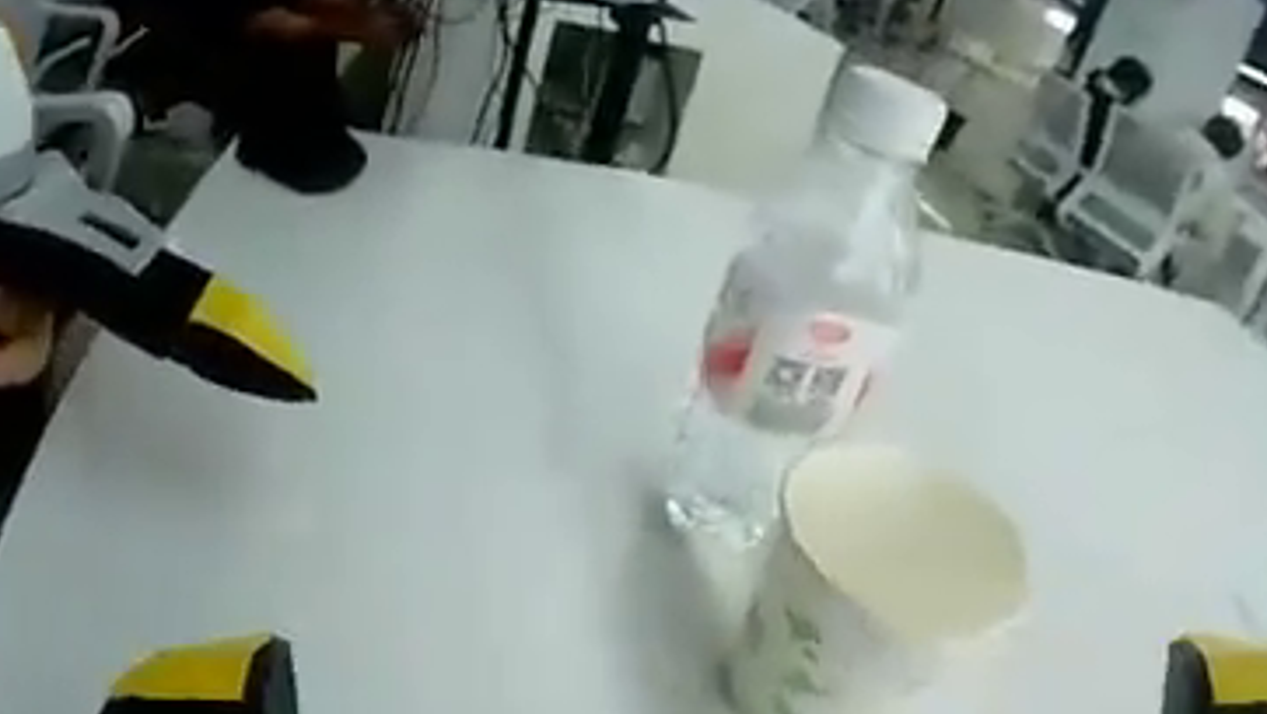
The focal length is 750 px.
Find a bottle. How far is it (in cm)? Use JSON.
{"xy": [806, 316], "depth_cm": 21.9}
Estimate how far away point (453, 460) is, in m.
0.269
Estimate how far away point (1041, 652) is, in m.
0.270
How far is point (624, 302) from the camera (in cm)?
41.0
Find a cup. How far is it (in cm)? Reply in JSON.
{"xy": [894, 561], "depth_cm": 18.0}
